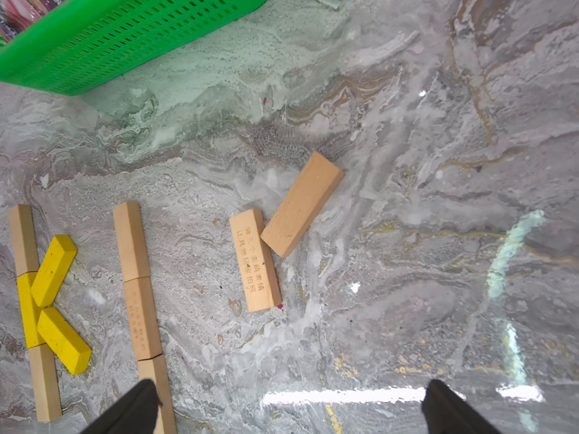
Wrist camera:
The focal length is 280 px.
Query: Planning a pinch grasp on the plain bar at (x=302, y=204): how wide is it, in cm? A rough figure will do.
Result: 3 centimeters
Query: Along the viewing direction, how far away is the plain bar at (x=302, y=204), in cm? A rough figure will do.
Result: 20 centimeters
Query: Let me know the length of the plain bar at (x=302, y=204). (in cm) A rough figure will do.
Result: 7 centimeters
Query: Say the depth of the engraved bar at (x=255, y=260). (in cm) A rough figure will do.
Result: 22 centimeters
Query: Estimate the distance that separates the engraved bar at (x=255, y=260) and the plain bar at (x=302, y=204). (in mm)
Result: 56 millimeters
